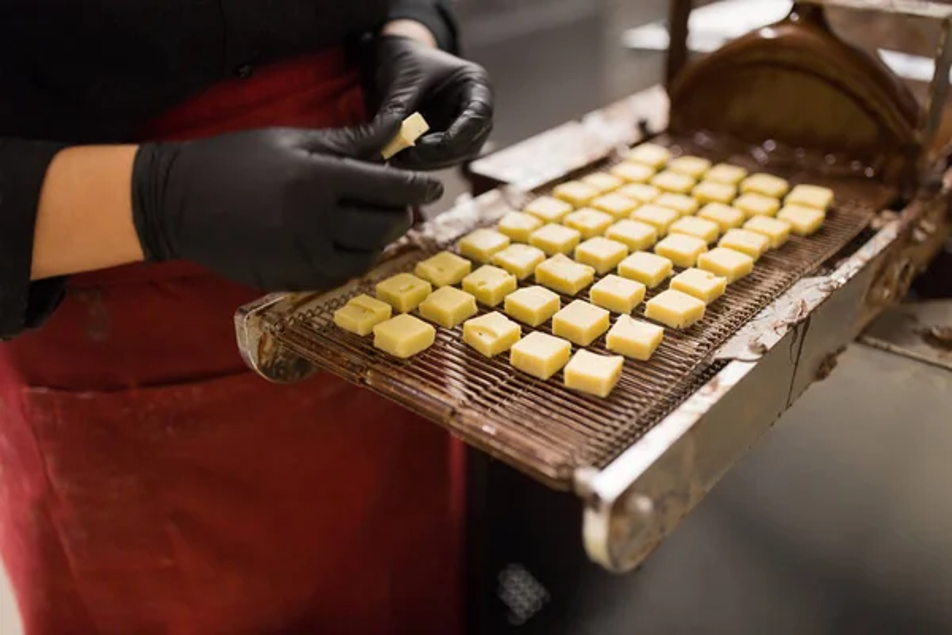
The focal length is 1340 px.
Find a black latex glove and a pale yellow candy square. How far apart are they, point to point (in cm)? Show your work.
Black latex glove: pixel (276, 203), depth ≈ 72.5 cm
Pale yellow candy square: pixel (403, 335), depth ≈ 76.9 cm
Difference in the image plane ≈ 9.7 cm
Depth difference = 76.9 − 72.5 = 4.4 cm
Distance = √(difference in the image plane² + depth difference²) = √(9.7² + 4.4²) = 10.7 cm
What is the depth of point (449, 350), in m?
0.786
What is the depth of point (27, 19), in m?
0.744
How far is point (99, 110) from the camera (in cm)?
77.7
